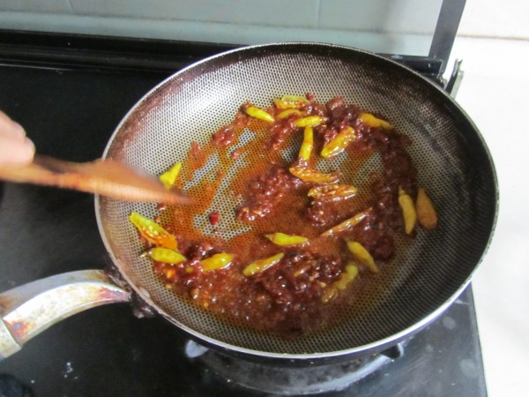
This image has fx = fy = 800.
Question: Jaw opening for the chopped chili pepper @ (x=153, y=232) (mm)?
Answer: That'd be about 14 mm.

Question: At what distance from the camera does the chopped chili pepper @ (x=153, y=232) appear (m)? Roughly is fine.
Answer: Somewhere near 0.59 m.

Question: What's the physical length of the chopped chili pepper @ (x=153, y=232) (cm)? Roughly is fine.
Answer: About 4 cm.

